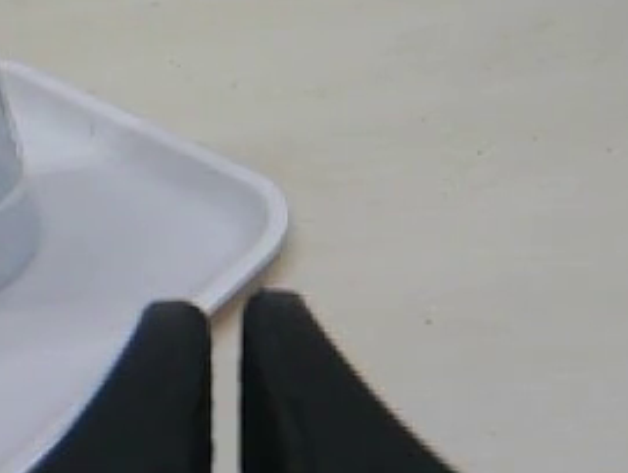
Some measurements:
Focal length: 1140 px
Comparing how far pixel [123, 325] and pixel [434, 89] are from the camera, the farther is pixel [434, 89].
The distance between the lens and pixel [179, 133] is 17.6 inches.
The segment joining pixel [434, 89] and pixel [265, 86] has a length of 2.7 inches.
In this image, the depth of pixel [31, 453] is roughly 13.1 inches.
